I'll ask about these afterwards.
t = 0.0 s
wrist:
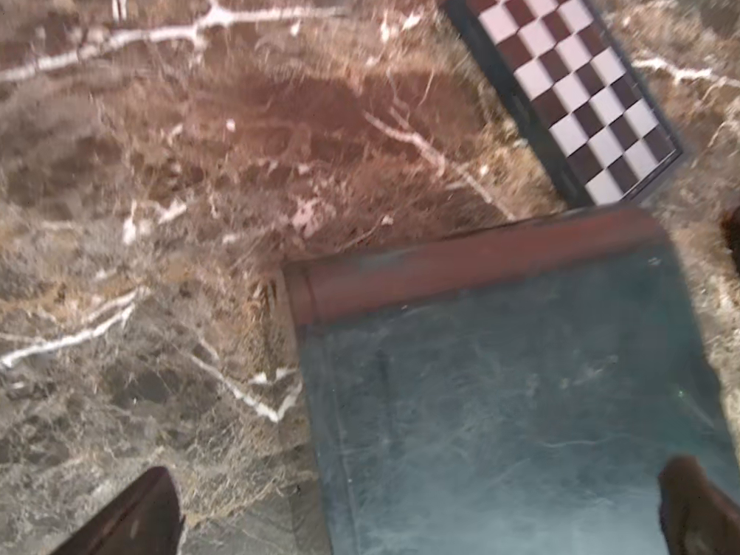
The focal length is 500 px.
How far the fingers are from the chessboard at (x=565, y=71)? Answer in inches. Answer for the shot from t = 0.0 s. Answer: 16.1 inches
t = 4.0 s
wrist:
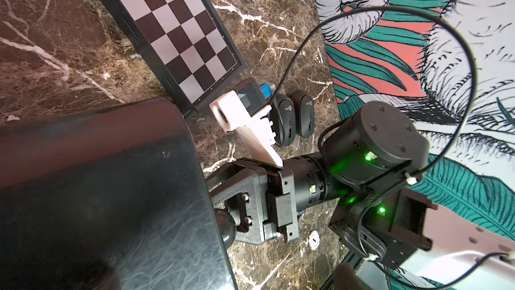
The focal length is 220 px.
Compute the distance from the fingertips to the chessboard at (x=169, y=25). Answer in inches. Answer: 11.4 inches
